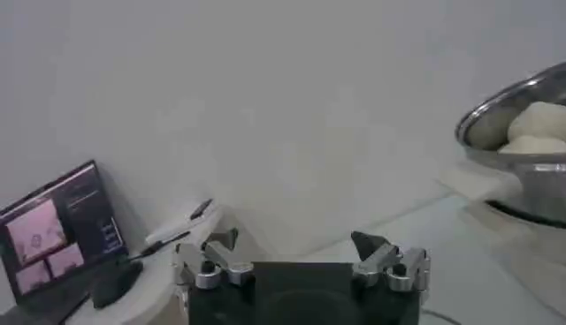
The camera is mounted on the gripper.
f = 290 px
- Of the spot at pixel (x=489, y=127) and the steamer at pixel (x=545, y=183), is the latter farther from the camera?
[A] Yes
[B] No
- [B]
